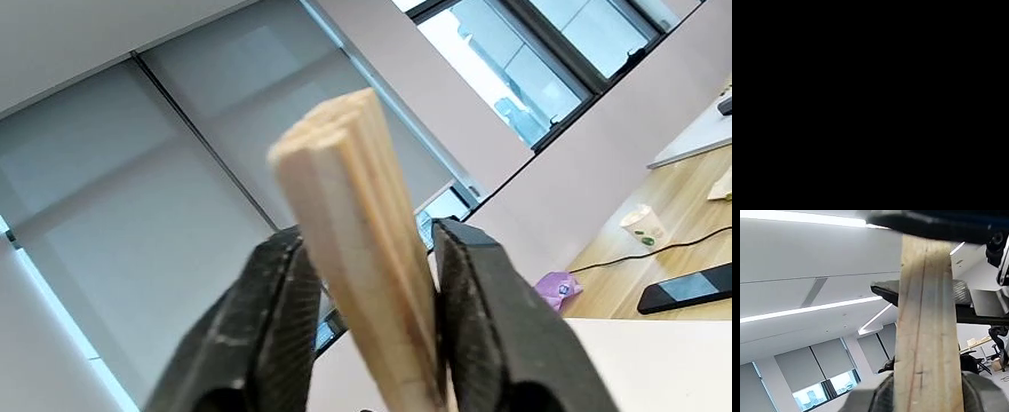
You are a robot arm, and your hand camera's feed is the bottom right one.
Prompt: From this vantage point, how far off is the wooden bar at column 927, row 308? Answer in centimetres. Answer in JSON.
Response: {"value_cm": 10.7}

Prompt: Is it the case that pixel column 997, row 298 lies farther from the camera than pixel column 941, row 395? Answer in JSON.
Response: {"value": true}

Prompt: Taking depth into account, what's the distance between pixel column 941, row 395 and pixel column 919, row 255? Answer in centimetres. Answer in JSON.
Response: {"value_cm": 7.2}

Prompt: Give the depth of pixel column 909, row 316 relative to the camera. Answer in centimetres. Answer in JSON.
Response: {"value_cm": 10.5}

Prompt: Depth reading at pixel column 919, row 255? Answer in centimetres. Answer in JSON.
Response: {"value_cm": 12.1}

